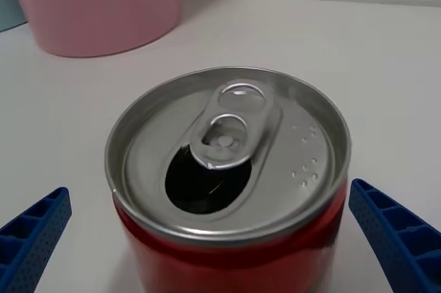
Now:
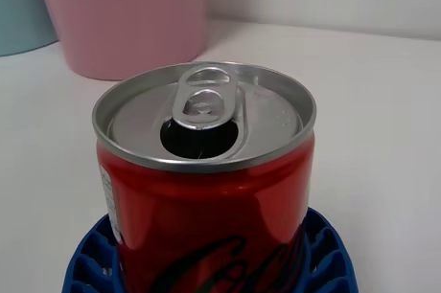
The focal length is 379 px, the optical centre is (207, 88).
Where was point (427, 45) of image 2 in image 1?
[402, 8]
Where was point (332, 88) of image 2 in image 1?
[307, 54]
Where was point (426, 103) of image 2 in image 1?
[400, 64]
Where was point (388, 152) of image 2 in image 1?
[363, 113]
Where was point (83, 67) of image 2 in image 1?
[53, 46]
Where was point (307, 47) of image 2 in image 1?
[282, 16]
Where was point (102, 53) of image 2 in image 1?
[70, 30]
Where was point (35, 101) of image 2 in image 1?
[4, 83]
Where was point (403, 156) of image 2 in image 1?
[377, 116]
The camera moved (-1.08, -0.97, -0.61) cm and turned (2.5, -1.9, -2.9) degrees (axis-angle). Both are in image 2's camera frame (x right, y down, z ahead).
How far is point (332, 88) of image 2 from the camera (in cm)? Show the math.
Same point in image 1: (307, 54)
Lens distortion: small
Without the rotation = (307, 54) rotated by (-2.5, 1.9, 2.9) degrees = (321, 76)
Parallax in y = 76 − 88 = -12 px
Pixels from centre = 76 − 88 = -12 px
Depth = (focal length × move down − pixels from centre × move ahead) ÷ parallax = (379 × (-0.97) − (-12) × (-0.61)) ÷ (-12) = (-367.63 − 7.32) ÷ (-12) = -374.95 ÷ (-12) = 31.2 cm
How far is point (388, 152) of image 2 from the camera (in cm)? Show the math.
Same point in image 1: (363, 113)
Lens distortion: small
Without the rotation = (363, 113) rotated by (-2.5, 1.9, 2.9) degrees = (377, 138)
Parallax in y = 138 − 152 = -14 px
Pixels from centre = 138 − 88 = 50 px
Depth = (focal length × move down − pixels from centre × move ahead) ÷ parallax = (379 × (-0.97) − 50 × (-0.61)) ÷ (-14) = (-367.63 − (-30.5)) ÷ (-14) = -337.13 ÷ (-14) = 24.1 cm
